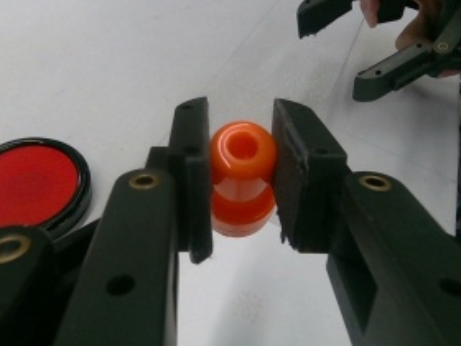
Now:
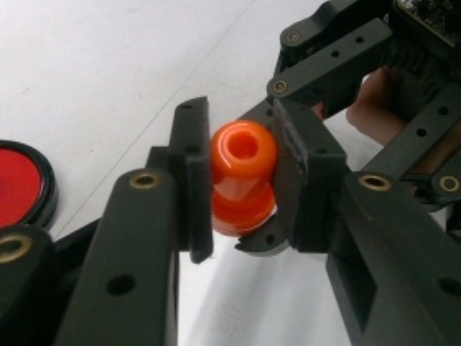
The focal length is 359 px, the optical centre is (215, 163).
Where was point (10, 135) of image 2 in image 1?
[49, 134]
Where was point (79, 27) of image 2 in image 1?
[108, 33]
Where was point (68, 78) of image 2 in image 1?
[98, 81]
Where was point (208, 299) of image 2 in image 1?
[231, 287]
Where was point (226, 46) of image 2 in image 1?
[245, 53]
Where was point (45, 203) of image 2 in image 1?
[81, 197]
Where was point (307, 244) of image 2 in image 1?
on the gripper
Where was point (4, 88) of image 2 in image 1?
[40, 90]
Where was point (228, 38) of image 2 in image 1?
[247, 45]
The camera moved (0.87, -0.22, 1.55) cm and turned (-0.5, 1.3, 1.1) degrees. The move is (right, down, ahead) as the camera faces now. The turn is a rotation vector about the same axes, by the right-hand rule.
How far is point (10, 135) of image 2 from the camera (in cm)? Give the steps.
Match in image 1: (49, 134)
Lens distortion: small
Without the rotation = (49, 134) rotated by (0.5, -1.3, -1.1) degrees = (38, 134)
Parallax in x = 38 − 10 = 28 px
Pixels from centre = 38 − 215 = -177 px
Depth = (focal length × move right − pixels from centre × move ahead) ÷ parallax = (359 × 0.87 − (-177) × 1.55) ÷ 28 = (312.33 − (-274.35)) ÷ 28 = 586.68 ÷ 28 = 21.0 cm
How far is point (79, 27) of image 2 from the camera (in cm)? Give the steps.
Match in image 1: (108, 33)
Lens distortion: small
Without the rotation = (108, 33) rotated by (0.5, -1.3, -1.1) degrees = (96, 31)
Parallax in x = 96 − 79 = 17 px
Pixels from centre = 96 − 215 = -119 px
Depth = (focal length × move right − pixels from centre × move ahead) ÷ parallax = (359 × 0.87 − (-119) × 1.55) ÷ 17 = (312.33 − (-184.45)) ÷ 17 = 496.78 ÷ 17 = 29.2 cm
